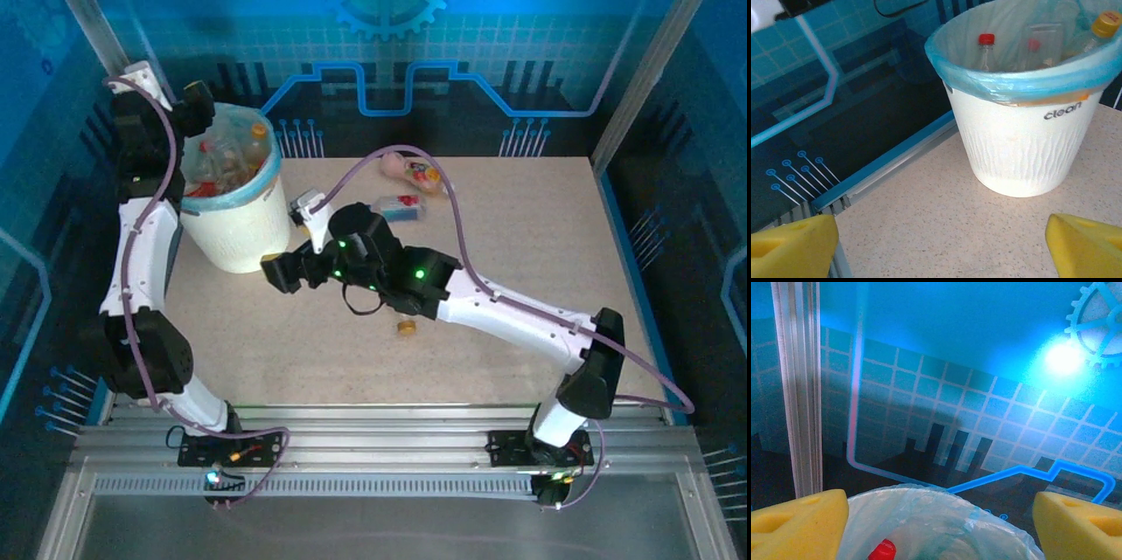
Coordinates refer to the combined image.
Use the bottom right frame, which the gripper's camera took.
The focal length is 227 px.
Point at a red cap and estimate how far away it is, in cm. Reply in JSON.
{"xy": [883, 550], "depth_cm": 26.2}
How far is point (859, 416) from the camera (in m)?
0.40
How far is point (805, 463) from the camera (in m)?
0.43
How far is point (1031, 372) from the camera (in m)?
0.32
